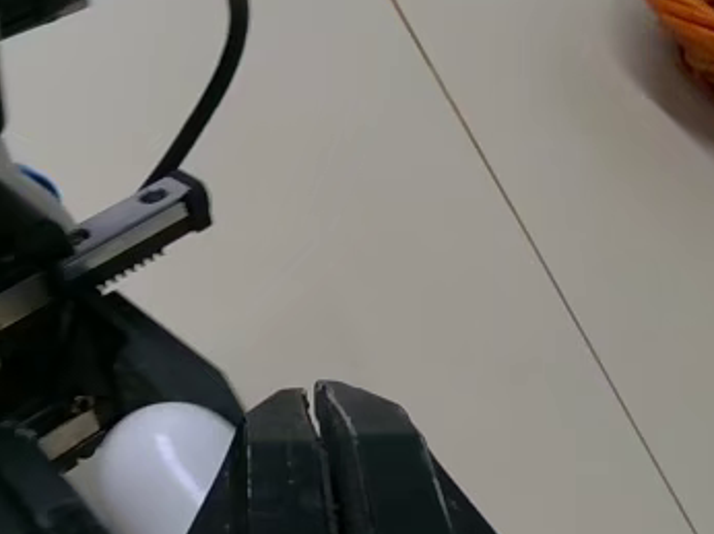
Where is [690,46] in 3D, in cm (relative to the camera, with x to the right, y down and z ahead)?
(17.9, -11.9, 47.3)

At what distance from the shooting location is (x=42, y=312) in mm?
166

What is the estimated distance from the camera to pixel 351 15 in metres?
0.562

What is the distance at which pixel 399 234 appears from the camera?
40.6 centimetres

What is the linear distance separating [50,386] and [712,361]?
0.288m

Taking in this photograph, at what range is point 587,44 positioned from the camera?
0.544 metres

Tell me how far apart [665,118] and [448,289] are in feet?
0.633

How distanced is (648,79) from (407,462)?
19.30 inches

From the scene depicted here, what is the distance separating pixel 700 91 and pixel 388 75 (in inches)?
7.13

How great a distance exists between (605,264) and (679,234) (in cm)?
4.6

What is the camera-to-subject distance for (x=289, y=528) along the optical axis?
0.065 meters

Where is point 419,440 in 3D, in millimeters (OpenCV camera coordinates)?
(6, 17, 78)

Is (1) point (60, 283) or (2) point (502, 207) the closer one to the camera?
(1) point (60, 283)

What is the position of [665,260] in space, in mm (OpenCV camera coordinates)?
(144, -2, 403)

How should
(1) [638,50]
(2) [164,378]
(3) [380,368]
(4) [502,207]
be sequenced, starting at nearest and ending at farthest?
(2) [164,378] → (3) [380,368] → (4) [502,207] → (1) [638,50]

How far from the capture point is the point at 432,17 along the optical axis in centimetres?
56.6

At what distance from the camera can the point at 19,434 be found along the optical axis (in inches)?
5.49

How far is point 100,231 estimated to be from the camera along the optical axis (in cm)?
17.3

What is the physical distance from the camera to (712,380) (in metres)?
0.352

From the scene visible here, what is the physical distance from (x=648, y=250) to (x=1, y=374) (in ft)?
1.072

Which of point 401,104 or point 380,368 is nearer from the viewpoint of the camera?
point 380,368

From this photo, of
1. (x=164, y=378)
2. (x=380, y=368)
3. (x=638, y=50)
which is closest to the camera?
(x=164, y=378)
